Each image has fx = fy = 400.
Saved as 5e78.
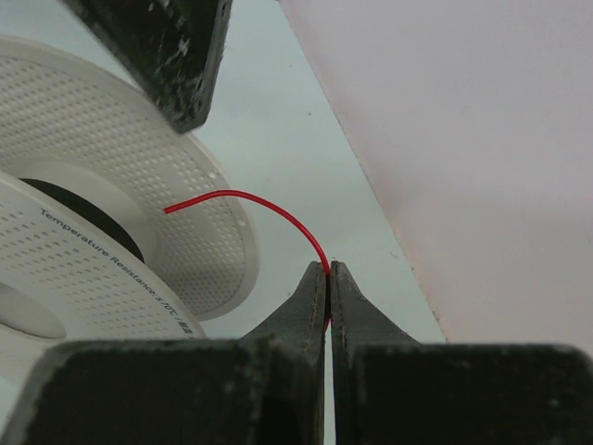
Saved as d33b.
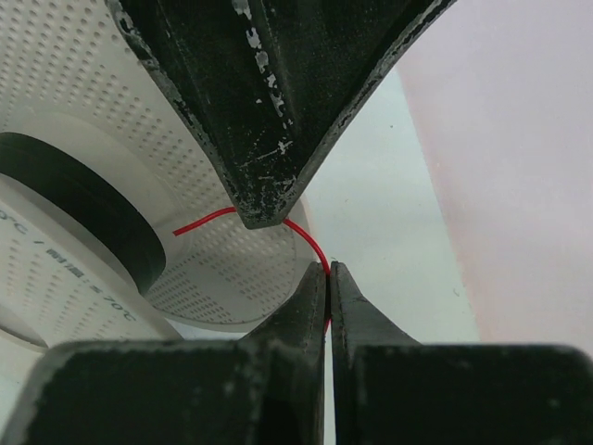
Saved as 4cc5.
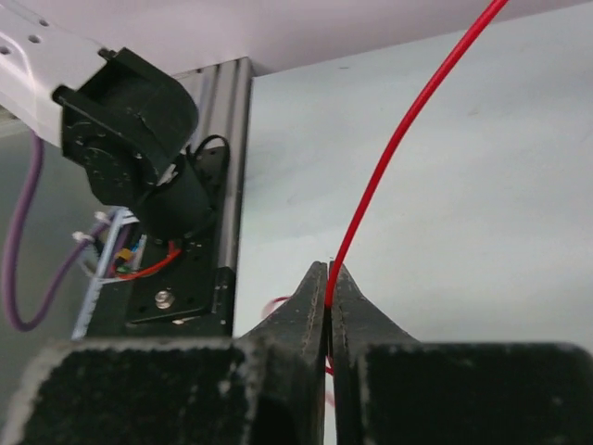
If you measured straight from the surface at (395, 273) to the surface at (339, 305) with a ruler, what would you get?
8.1 in.
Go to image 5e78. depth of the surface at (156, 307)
6.3 in.
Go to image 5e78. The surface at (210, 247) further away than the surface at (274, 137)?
No.
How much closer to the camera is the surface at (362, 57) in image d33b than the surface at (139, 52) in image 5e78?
1.8 in.
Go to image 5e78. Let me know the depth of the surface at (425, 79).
22.7 in.
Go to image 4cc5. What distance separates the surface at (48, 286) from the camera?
14.5 in.
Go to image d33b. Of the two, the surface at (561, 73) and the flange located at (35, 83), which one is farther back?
The surface at (561, 73).
